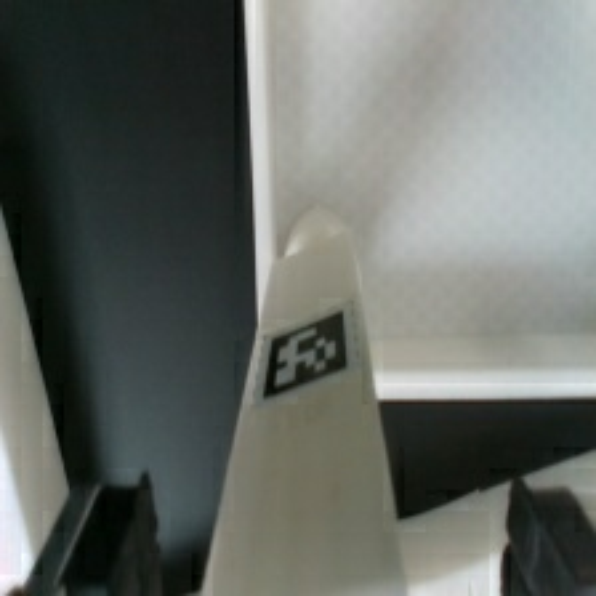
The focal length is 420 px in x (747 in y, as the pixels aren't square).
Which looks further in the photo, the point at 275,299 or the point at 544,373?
the point at 544,373

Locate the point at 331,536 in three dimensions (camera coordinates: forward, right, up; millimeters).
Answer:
(65, 4, -21)

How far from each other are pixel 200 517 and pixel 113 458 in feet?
0.157

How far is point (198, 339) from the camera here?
0.206 meters

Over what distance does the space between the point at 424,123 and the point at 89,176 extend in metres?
0.153

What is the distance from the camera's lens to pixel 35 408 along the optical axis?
19.9cm

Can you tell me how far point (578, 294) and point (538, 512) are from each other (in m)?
0.143

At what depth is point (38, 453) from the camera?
19.8 centimetres

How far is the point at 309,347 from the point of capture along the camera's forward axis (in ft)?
0.347

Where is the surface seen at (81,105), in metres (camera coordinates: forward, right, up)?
(0.190, -0.100, 0.048)

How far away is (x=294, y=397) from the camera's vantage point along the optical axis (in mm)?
93

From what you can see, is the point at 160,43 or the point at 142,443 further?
the point at 142,443

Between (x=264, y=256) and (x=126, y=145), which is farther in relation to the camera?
(x=126, y=145)

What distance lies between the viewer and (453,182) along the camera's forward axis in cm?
18.7

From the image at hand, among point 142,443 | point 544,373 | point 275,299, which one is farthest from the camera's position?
point 142,443

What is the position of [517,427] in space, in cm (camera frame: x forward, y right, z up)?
(20.5, 10.5, -3.7)

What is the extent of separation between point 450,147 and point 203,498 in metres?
0.154

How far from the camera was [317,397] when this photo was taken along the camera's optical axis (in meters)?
0.091

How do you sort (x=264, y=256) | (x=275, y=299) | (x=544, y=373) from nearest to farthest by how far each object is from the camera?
(x=275, y=299), (x=264, y=256), (x=544, y=373)

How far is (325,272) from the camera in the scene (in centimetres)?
13.6

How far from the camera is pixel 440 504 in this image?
21.3 cm

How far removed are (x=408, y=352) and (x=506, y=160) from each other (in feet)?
0.208

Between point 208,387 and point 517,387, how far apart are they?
0.141 meters
